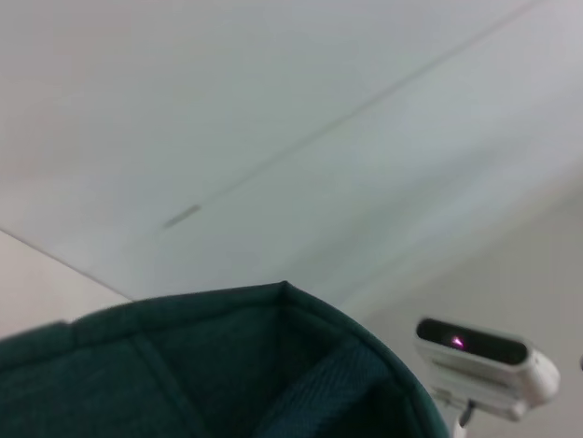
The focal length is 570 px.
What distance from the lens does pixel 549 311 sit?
5.488 ft

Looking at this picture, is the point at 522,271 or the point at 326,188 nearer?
the point at 326,188

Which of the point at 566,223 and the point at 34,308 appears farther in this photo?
the point at 566,223

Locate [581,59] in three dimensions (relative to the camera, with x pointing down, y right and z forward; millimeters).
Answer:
(-235, 426, 849)

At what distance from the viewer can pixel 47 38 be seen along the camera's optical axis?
0.36 m

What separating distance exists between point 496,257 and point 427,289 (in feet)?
0.75

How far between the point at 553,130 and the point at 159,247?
78.5 cm

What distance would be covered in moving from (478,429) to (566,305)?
440mm

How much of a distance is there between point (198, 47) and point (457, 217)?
92.0 centimetres

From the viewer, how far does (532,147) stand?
108.3 cm

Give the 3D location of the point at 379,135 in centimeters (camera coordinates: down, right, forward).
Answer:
(-10.4, 10.9, 71.0)

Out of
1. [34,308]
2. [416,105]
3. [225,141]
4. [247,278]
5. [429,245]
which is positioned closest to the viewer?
[34,308]

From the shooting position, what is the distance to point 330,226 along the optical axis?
0.88 metres

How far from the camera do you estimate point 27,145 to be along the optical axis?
42.6cm

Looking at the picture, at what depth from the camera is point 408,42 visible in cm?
57.0

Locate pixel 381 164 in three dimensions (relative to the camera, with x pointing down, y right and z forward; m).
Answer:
(-0.075, 0.124, 0.788)

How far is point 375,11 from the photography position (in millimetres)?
504

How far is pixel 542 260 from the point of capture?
1.71 meters

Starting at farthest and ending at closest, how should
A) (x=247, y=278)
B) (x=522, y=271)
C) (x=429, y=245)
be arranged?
1. (x=522, y=271)
2. (x=429, y=245)
3. (x=247, y=278)

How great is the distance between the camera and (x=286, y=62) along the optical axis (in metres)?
0.50

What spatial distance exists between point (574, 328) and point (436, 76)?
128.0 cm

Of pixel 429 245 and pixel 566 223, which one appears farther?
pixel 566 223

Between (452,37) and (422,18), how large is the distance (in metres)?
0.07
